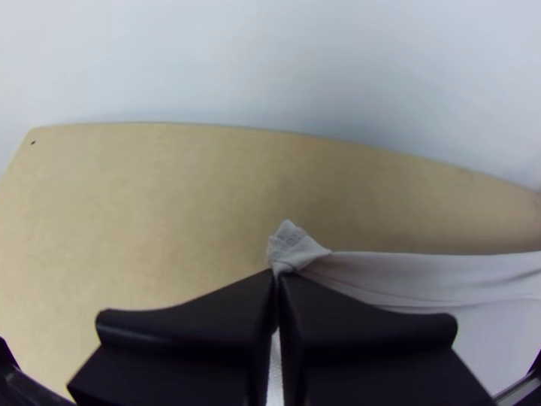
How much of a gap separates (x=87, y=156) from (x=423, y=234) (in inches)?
12.86

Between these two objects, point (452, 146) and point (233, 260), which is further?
point (452, 146)

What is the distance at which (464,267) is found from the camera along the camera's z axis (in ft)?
0.649

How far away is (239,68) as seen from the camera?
0.691 feet

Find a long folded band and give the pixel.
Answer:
(443,274)

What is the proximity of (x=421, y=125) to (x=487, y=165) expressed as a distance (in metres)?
0.226

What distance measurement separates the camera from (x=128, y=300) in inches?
5.62

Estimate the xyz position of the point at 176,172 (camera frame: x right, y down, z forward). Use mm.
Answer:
(-78, -25, 204)

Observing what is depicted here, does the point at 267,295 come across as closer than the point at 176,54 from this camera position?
Yes

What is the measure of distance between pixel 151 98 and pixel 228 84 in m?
0.079

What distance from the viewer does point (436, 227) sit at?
0.227 meters

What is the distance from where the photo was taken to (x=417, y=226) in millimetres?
222

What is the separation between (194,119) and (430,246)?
0.875 ft

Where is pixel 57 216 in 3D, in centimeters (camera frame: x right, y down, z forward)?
(-17.4, 1.0, 15.9)

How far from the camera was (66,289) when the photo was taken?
13.3cm

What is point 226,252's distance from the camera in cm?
17.6

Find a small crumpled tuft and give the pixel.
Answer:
[292, 243]

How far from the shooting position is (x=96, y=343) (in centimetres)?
12.1
